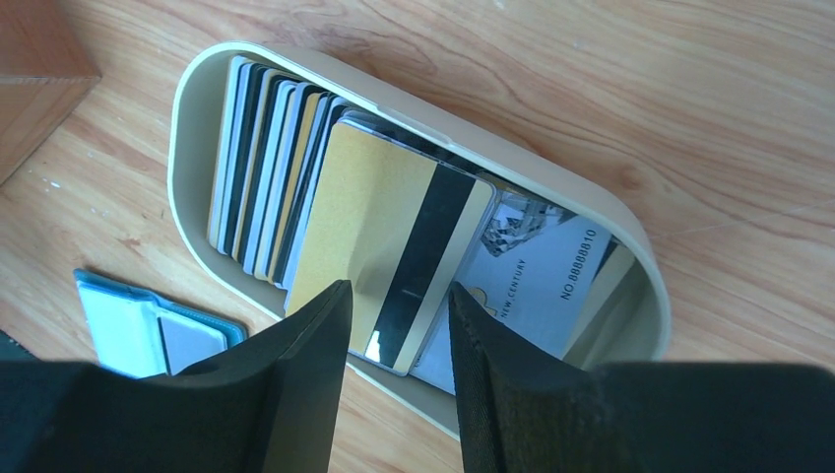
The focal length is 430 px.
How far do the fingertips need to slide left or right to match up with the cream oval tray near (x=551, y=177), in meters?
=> right: 0.047
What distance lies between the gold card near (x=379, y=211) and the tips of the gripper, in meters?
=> 0.029
